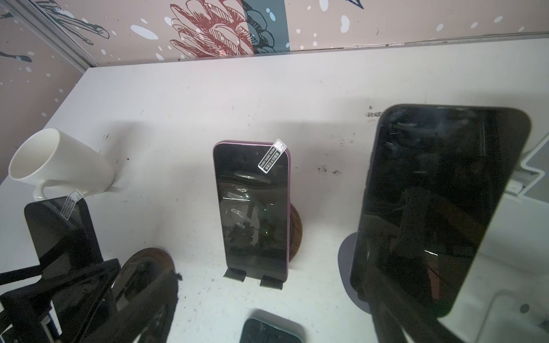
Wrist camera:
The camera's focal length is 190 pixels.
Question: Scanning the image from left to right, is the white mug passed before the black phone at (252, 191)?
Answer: Yes

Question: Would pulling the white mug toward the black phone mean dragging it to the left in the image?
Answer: No

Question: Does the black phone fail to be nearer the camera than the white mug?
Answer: No

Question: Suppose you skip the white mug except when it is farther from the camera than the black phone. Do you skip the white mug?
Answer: No

